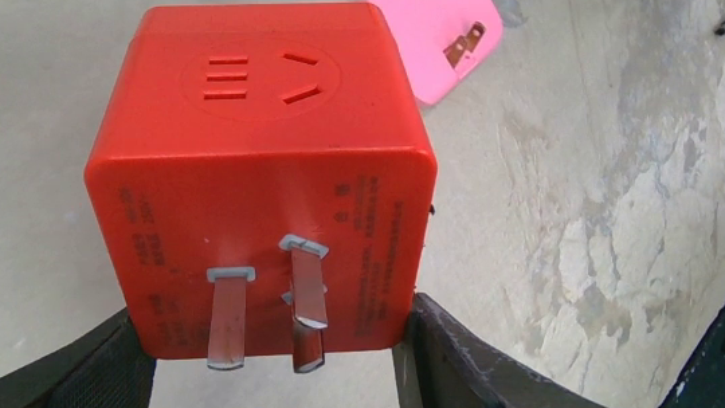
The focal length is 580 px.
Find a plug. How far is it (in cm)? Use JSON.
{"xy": [262, 168], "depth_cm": 9.4}
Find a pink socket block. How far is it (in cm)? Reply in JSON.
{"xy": [431, 0], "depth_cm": 25.0}
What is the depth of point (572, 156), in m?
0.31
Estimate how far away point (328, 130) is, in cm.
9.6
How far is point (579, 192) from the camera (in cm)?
31.3
